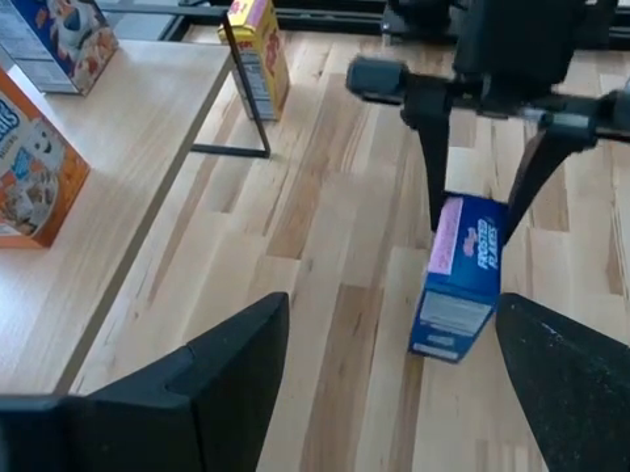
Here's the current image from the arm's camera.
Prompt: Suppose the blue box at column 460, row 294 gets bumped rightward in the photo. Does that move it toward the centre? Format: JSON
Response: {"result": "no"}

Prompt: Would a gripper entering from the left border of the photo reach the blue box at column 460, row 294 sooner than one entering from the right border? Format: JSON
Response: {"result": "no"}

